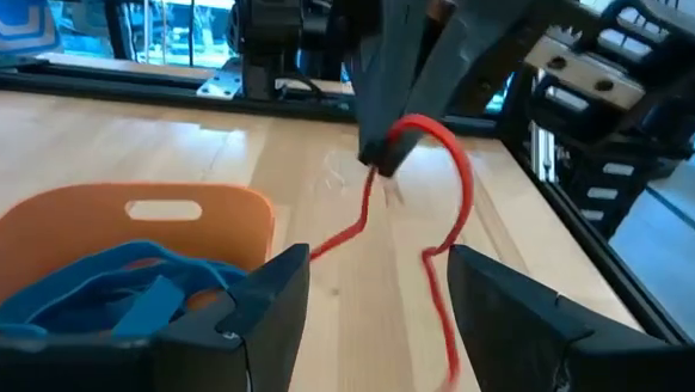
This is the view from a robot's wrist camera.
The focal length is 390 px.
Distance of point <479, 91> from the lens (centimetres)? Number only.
15.2

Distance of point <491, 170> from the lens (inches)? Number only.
18.8

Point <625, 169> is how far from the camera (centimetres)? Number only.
56.9

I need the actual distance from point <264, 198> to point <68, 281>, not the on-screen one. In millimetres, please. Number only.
118

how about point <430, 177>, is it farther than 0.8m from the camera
nope

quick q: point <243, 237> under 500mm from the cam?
yep

